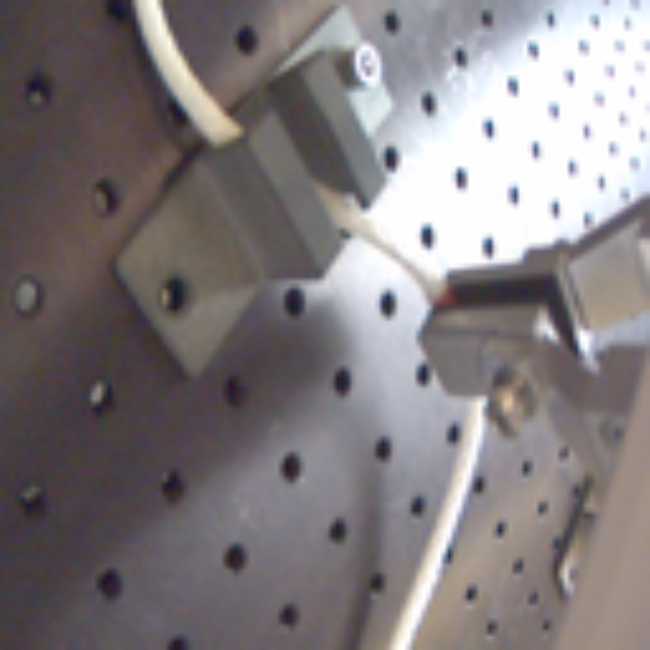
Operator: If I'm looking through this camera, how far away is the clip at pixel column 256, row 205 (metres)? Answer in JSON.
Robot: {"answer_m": 0.116}
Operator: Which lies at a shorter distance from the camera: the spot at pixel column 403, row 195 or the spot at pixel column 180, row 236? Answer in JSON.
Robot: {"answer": "spot at pixel column 180, row 236"}
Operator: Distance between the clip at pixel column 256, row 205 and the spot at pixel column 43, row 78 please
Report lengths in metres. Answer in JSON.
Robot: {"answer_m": 0.055}
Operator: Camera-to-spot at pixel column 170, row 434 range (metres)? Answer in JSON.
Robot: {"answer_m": 0.126}
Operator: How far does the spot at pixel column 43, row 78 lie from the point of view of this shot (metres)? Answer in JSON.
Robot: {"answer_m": 0.105}
